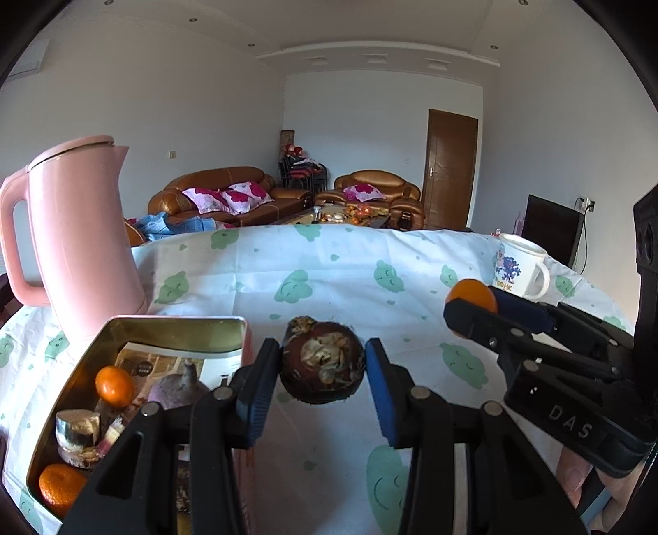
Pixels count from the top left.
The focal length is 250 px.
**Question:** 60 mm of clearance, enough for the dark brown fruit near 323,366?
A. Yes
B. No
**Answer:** A

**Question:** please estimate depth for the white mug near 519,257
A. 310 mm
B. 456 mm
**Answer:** A

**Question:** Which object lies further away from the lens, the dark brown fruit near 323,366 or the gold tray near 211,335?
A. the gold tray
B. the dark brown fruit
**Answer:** A

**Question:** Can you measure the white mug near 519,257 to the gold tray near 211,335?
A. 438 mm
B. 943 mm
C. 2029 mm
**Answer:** A

